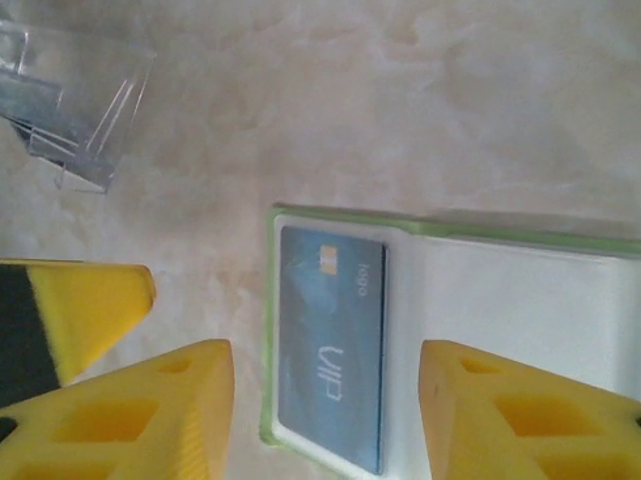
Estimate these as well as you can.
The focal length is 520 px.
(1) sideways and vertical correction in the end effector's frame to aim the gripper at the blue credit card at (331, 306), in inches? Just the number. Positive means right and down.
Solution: (+0.1, +2.4)
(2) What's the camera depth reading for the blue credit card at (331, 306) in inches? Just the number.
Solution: 7.8
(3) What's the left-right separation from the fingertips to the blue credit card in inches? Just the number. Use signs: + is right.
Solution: +0.1
